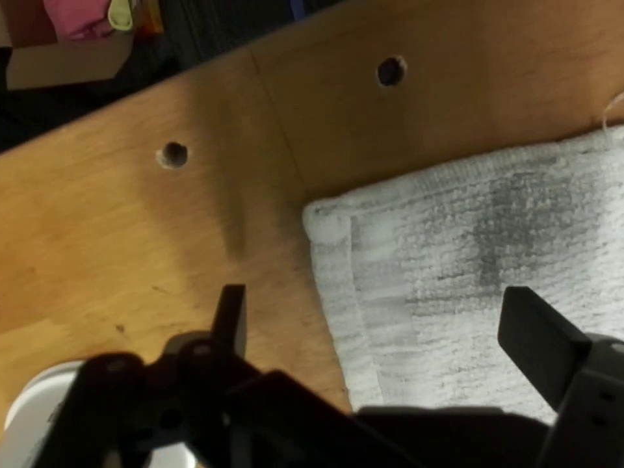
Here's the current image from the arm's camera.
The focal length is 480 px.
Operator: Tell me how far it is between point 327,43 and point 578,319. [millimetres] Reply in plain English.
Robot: ~144 mm
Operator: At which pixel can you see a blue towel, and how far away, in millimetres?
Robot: I can't see the blue towel here.
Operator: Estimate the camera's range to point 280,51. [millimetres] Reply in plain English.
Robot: I'd say 158 mm.
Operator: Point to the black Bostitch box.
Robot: I don't see the black Bostitch box anywhere in the frame.
